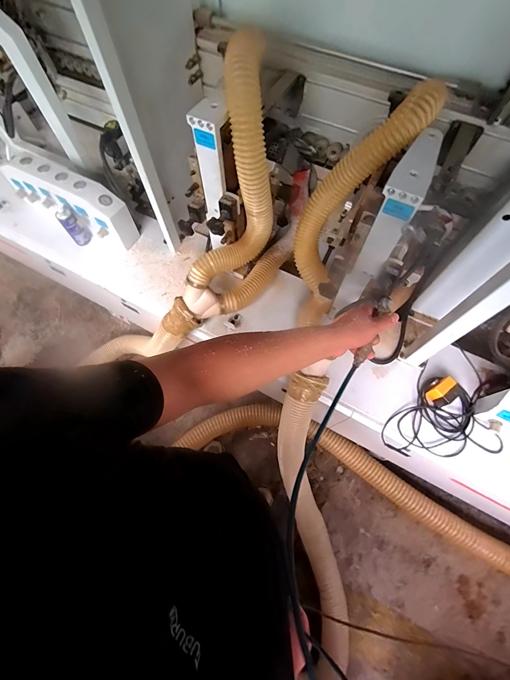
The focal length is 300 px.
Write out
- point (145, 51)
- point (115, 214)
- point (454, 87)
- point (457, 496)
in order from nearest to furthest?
point (454, 87)
point (145, 51)
point (115, 214)
point (457, 496)

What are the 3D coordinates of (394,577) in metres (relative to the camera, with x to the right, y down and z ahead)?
(0.617, 1.048, 1.319)

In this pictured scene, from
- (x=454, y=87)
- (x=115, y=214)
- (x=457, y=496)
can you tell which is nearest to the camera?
(x=454, y=87)

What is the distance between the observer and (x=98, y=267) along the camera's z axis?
1361 mm

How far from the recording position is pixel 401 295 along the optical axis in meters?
1.18

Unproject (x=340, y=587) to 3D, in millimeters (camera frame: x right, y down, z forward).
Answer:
(341, 986, 1190)

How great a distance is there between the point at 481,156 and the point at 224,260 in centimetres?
78.7

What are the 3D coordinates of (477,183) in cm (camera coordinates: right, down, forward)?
(67.6, -47.5, 90.8)

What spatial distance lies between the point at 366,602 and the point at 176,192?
1.88 metres

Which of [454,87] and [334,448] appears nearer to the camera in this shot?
[454,87]

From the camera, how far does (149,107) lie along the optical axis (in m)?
0.94

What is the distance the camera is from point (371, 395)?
1080mm

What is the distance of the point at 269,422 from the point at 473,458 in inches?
34.47

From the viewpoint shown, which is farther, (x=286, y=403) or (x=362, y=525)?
(x=362, y=525)

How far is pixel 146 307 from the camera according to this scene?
1.28 meters

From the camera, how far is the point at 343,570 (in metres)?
1.31

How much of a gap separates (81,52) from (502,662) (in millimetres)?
3043

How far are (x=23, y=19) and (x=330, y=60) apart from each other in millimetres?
1148

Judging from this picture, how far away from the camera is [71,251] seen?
4.490 ft

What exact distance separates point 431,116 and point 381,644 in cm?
179.0

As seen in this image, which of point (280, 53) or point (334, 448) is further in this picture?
point (334, 448)

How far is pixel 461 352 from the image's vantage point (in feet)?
3.59

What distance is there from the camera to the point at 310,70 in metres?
0.86
